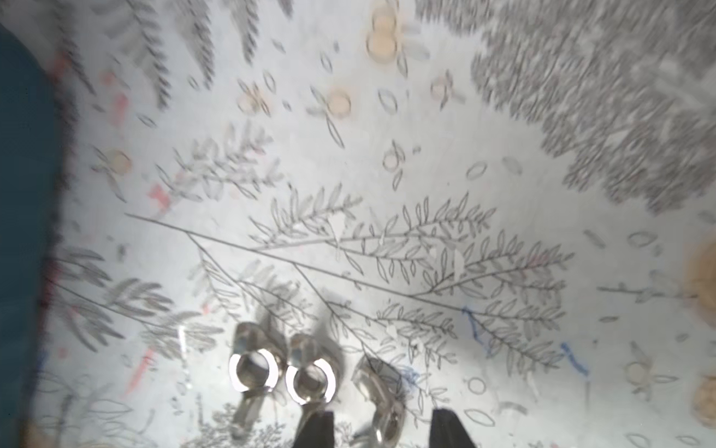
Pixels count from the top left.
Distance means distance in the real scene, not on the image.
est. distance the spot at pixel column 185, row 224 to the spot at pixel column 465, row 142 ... 11 centimetres
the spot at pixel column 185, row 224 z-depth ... 14 centimetres
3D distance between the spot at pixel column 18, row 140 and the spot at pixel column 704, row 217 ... 23 centimetres
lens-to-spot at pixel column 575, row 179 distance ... 12 centimetres
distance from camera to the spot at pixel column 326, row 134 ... 13 centimetres
